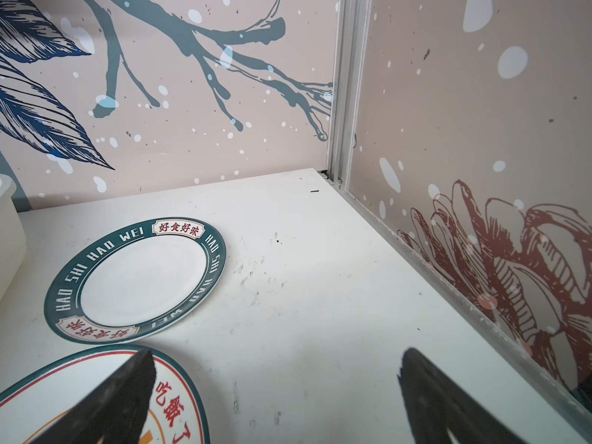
If I'm looking through this camera, how far away is the point at (306,269) in cm? Answer: 29.8 centimeters
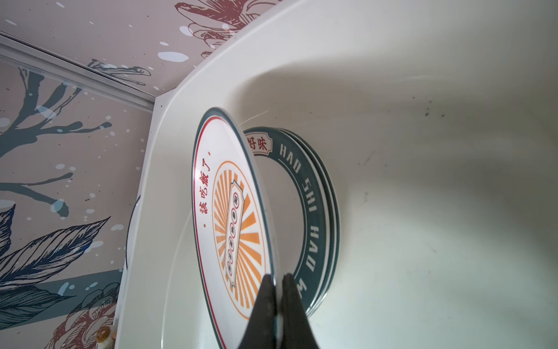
If I'm looking through this camera, how far away is the point at (335,328) in cm? Answer: 15.1 centimeters
